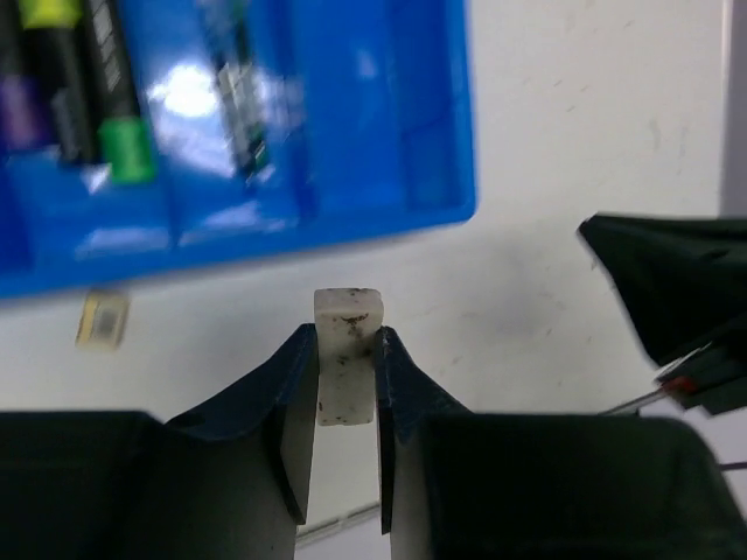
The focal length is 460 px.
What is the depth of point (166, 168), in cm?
28.4
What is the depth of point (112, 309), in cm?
28.1
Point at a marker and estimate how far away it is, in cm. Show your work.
Pixel: (123, 131)
Edge pixels: (95, 94), (134, 86)
Size in the image = sqrt((134 - 95)^2 + (94 - 86)^2) = 40 px
Actual size: about 2.1 cm
Depth = focal length * actual size / size in the image = 460 * 2.1 / 40 = 24.1 cm
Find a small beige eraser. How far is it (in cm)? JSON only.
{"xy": [348, 314], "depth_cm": 13.5}
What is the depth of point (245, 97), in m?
0.288
